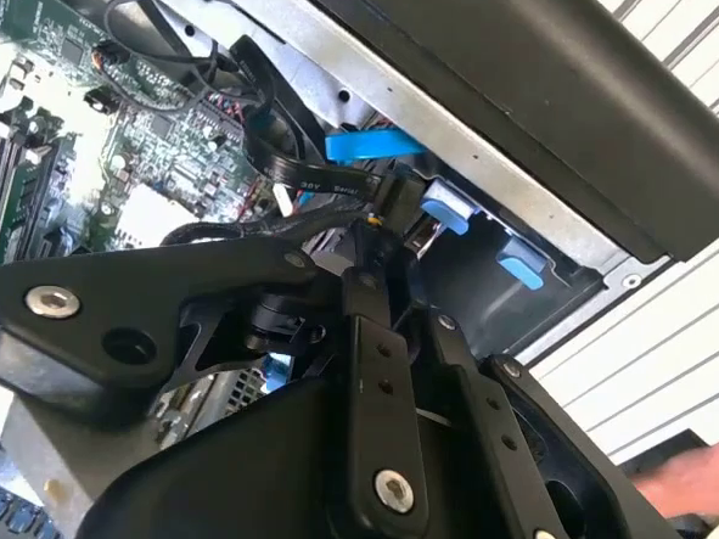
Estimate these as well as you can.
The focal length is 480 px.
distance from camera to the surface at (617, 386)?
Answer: ~0.376 m
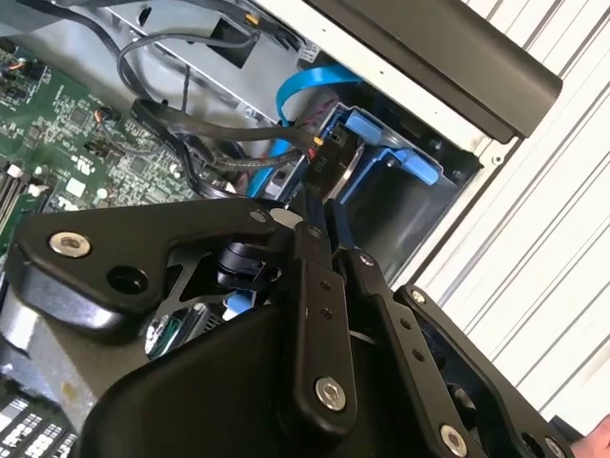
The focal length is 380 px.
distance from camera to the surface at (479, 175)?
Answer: ~0.162 m
